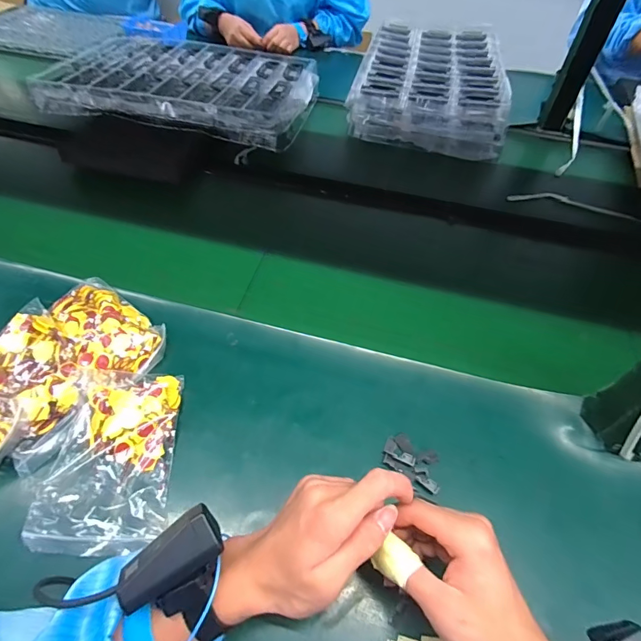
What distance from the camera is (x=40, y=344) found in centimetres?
43.3

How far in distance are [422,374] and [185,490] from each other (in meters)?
0.273

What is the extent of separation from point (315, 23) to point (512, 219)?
784 millimetres

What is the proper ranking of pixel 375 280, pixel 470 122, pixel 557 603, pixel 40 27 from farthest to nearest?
1. pixel 40 27
2. pixel 470 122
3. pixel 375 280
4. pixel 557 603

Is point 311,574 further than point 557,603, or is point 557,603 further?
point 557,603

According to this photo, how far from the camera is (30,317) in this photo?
0.450 m

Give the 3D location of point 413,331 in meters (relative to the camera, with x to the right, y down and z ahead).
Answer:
(0.134, 0.014, 0.600)

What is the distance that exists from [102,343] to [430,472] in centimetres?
37.1

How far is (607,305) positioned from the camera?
2.207 ft

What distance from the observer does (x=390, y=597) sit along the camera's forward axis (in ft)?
1.173

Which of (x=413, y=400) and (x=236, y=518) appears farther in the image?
(x=413, y=400)

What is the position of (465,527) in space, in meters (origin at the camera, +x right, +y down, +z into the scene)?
(0.100, 0.143, 0.296)

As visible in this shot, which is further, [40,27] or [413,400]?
[40,27]

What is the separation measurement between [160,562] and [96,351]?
0.252 meters

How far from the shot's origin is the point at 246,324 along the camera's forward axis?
1.624ft

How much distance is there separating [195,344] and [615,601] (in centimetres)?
46.7

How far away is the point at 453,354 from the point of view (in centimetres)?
57.3

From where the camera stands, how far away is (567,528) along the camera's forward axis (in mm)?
404

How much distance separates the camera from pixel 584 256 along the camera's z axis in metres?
0.683

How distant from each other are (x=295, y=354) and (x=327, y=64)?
0.993 m

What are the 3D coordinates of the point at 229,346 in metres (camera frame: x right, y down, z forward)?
(-0.108, 0.029, 0.486)

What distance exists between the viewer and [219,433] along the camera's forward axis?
0.433 metres

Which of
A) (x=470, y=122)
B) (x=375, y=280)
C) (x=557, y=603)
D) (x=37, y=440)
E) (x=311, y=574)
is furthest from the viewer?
(x=470, y=122)
